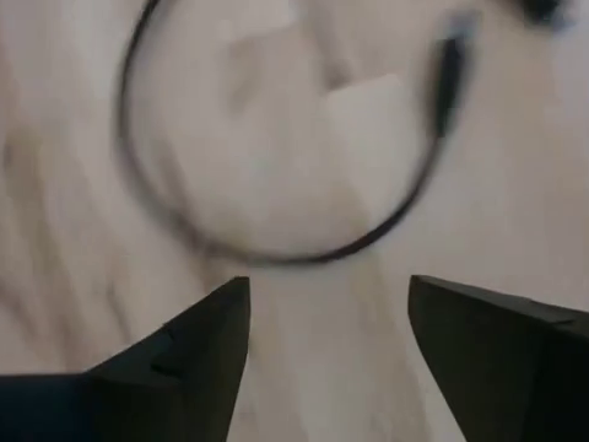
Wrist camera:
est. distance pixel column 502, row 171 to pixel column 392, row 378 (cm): 9.1
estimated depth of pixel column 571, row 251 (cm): 15.3
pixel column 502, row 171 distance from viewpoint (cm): 15.5
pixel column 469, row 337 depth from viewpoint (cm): 7.7
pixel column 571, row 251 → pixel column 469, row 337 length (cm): 10.7
